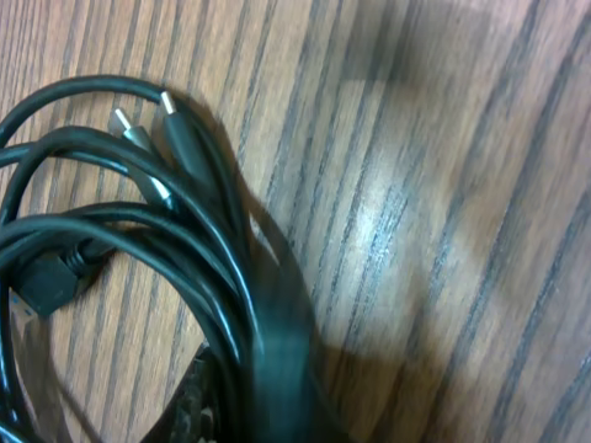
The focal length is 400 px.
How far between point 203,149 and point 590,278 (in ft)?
0.291

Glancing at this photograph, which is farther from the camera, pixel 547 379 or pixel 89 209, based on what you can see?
pixel 89 209

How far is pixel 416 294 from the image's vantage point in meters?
0.091

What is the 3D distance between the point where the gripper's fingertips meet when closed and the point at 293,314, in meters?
0.014

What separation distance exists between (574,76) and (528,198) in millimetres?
25

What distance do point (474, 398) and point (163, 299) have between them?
0.273 feet

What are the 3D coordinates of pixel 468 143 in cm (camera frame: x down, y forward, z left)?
(-1.7, 8.7, -3.6)

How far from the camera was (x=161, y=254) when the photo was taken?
0.099 m

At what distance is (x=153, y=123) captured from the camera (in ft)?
0.376

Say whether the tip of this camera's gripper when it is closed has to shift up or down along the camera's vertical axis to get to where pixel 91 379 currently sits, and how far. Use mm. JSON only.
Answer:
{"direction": "down", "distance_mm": 18}

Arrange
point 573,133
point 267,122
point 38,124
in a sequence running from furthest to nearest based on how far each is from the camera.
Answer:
point 38,124 → point 267,122 → point 573,133

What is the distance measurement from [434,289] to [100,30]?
0.124 m

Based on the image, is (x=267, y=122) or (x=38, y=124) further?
(x=38, y=124)

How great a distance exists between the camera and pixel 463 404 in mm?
88

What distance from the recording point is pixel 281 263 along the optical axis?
0.335 feet

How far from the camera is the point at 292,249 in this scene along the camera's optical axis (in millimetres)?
101

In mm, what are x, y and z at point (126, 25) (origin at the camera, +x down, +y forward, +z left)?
(-60, 118, 52)

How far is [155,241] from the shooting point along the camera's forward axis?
10.0cm

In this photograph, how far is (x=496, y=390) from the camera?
0.086m

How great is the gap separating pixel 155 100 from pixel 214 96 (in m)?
0.017

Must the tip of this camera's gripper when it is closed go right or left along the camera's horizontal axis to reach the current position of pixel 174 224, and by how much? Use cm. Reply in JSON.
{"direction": "left", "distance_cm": 2.3}

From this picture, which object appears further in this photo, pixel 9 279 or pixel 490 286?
pixel 9 279

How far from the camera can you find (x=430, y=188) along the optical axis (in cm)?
9.0

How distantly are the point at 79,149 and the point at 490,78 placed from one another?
0.109m

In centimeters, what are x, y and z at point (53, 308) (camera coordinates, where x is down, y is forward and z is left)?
(2.8, 12.1, 7.7)

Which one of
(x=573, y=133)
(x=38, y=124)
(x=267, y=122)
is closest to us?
(x=573, y=133)

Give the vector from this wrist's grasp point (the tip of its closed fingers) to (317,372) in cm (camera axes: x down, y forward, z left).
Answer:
(0.3, 0.4, -1.2)
